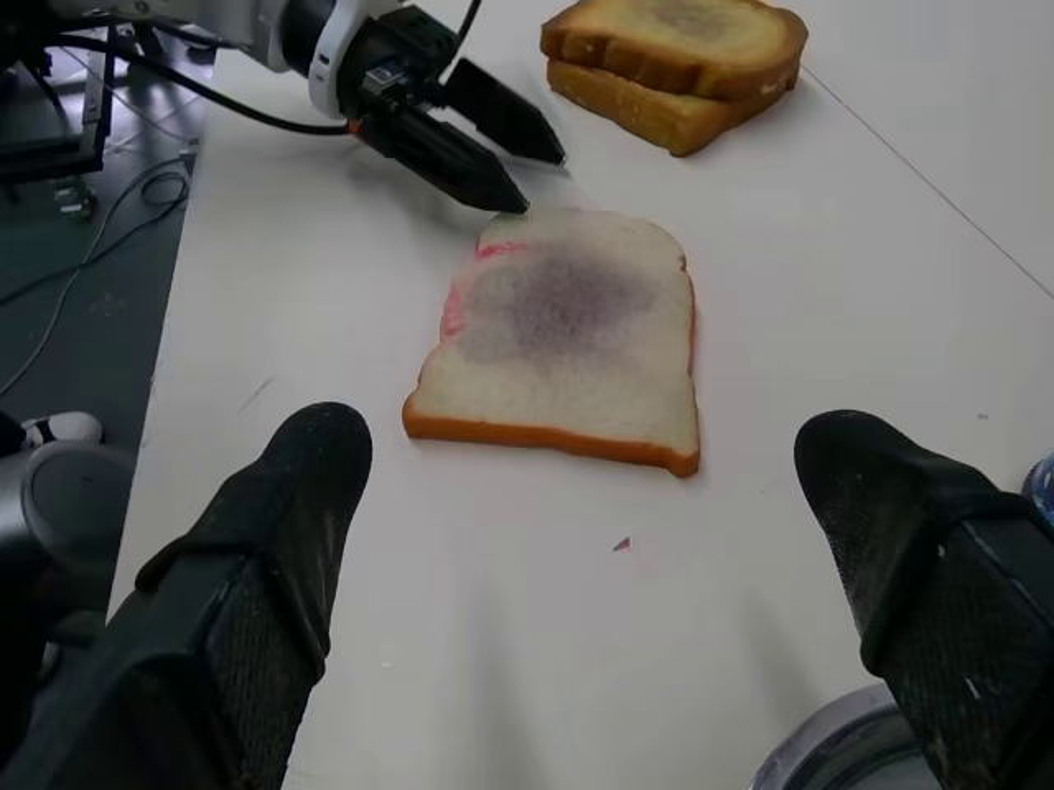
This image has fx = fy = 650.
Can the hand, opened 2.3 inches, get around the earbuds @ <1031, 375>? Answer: Not found.
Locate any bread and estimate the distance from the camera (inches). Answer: <560, 329>, 10.4 inches
